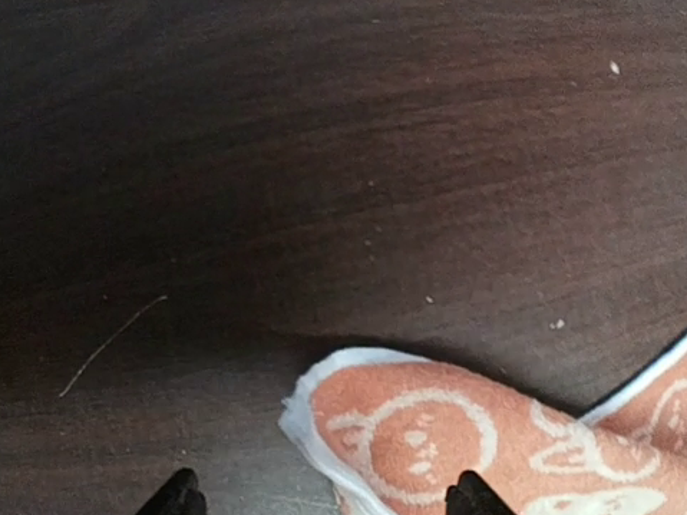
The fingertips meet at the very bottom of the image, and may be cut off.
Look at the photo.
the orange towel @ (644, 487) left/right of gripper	Right.
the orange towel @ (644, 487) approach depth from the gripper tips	35 mm.
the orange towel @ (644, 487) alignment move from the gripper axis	Right 132 mm; down 65 mm.
